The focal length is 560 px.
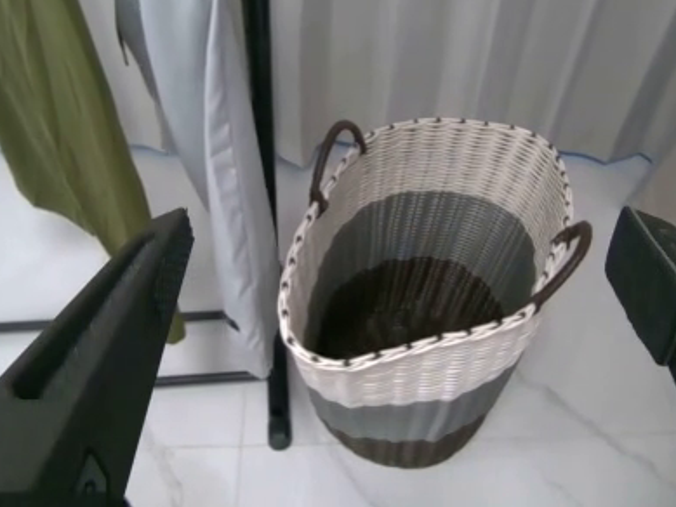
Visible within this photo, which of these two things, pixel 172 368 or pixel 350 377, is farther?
pixel 172 368

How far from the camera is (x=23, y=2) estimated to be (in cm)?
46.0

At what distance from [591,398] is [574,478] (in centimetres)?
17.7

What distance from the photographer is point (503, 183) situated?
0.96m

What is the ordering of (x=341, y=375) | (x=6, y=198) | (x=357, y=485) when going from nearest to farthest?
(x=341, y=375) < (x=357, y=485) < (x=6, y=198)

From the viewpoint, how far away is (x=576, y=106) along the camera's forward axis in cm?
145.2

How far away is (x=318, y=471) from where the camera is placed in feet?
3.20

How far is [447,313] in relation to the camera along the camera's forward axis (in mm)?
1130

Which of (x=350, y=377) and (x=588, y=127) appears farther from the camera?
(x=588, y=127)

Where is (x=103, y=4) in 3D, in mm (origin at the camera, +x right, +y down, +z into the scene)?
(-504, -537, 1208)

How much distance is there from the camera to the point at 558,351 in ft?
3.82

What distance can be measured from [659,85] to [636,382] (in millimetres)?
798

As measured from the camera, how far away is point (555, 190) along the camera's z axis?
861 millimetres

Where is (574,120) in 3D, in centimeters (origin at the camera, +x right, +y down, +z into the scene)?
(64.3, -36.2, 149.1)

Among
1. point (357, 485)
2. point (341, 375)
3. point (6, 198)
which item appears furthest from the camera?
point (6, 198)

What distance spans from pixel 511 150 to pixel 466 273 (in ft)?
0.90

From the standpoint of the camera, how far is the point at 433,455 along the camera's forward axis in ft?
3.01

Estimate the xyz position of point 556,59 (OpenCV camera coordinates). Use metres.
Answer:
(0.529, -0.468, 1.322)

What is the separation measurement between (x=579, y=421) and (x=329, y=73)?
95.7cm

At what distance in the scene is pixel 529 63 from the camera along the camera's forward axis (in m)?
1.34

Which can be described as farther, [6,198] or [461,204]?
[6,198]

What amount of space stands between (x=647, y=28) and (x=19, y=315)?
153.5cm

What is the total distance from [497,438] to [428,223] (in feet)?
1.37
